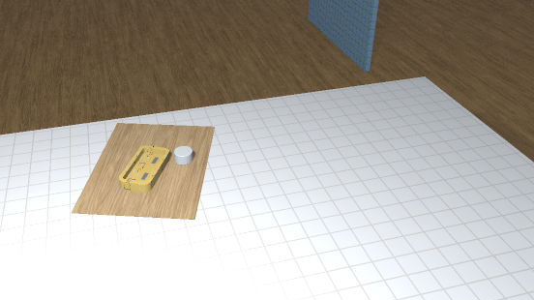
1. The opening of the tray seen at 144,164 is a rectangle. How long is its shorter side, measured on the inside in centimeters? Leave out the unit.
5
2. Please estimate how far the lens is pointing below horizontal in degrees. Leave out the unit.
35
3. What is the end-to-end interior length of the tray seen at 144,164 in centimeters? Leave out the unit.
10
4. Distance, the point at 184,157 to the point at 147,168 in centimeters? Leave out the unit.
7
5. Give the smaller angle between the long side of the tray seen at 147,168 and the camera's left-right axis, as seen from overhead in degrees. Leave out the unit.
79
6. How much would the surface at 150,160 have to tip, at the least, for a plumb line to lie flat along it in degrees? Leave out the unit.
90
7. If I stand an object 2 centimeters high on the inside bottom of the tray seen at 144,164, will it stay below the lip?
no
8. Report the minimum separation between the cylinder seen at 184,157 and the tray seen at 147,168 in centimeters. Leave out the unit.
1
